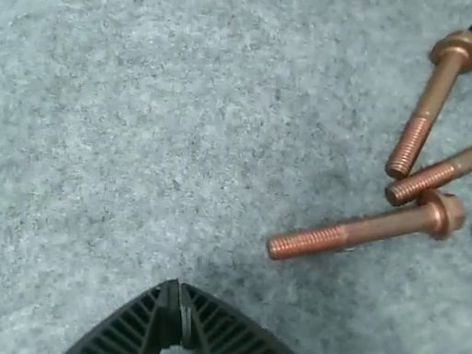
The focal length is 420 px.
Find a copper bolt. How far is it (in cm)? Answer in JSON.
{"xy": [457, 54], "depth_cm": 18.5}
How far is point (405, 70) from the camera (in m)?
0.198
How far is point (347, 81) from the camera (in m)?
0.195
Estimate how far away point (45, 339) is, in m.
0.154
